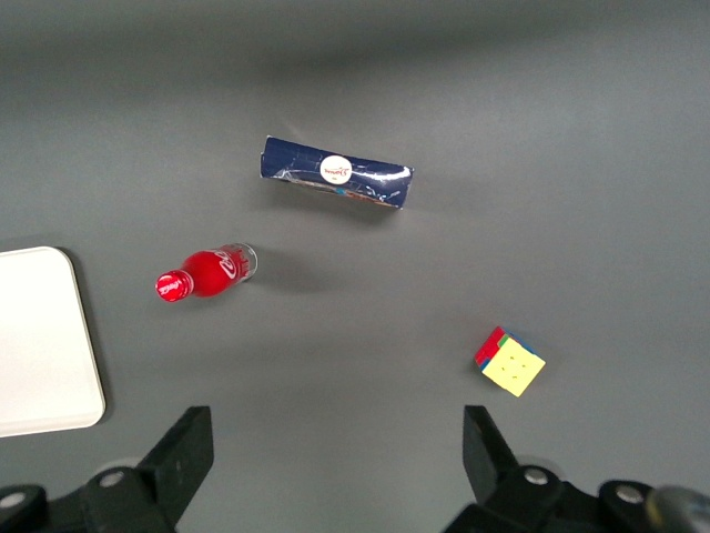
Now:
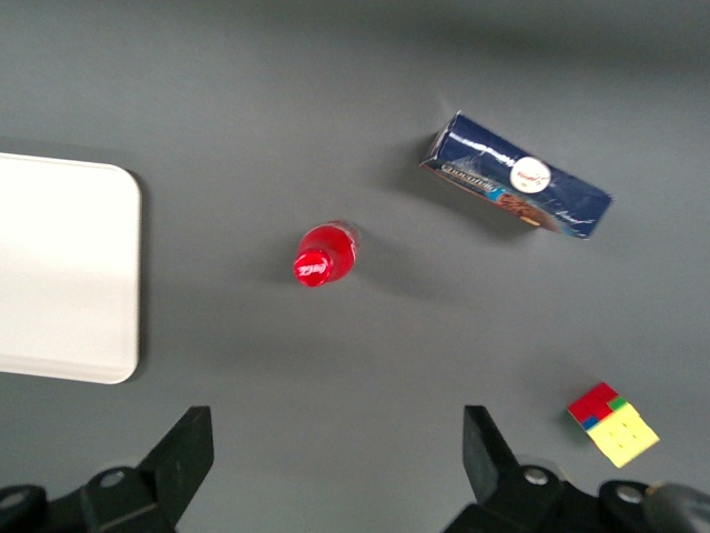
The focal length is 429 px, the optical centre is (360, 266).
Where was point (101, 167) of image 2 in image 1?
[33, 250]
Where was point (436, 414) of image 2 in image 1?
[363, 389]
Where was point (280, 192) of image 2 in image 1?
[180, 234]
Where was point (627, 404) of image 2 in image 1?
[509, 339]
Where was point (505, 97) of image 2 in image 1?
[338, 107]
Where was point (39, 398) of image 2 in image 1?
[34, 454]
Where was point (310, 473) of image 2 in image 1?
[271, 467]
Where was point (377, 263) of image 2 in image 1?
[275, 272]
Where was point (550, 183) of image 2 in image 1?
[354, 172]
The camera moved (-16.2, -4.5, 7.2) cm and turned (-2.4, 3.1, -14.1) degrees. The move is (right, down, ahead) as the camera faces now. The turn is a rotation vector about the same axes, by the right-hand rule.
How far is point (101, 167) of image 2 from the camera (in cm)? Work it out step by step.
Match in image 1: (33, 250)
Lens distortion: small
With the camera's turn undone = (33, 250) rotated by (2.4, -3.1, 14.1) degrees = (10, 145)
Shift in x = 10 − 101 = -91 px
Pixels from centre = 10 − 360 = -350 px
Depth = (focal length × move right − pixels from centre × move ahead) ÷ shift = (429 × (-16.2) − (-350) × 7.2) ÷ (-91) = (-6949.8 − (-2520)) ÷ (-91) = -4429.8 ÷ (-91) = 48.7 cm
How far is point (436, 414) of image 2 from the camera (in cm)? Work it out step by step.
Match in image 1: (363, 389)
Lens distortion: small
With the camera's turn undone = (363, 389) rotated by (2.4, -3.1, 14.1) degrees = (312, 365)
Shift in x = 312 − 436 = -124 px
Pixels from centre = 312 − 360 = -48 px
Depth = (focal length × move right − pixels from centre × move ahead) ÷ shift = (429 × (-16.2) − (-48) × 7.2) ÷ (-124) = (-6949.8 − (-345.6)) ÷ (-124) = -6604.2 ÷ (-124) = 53.3 cm
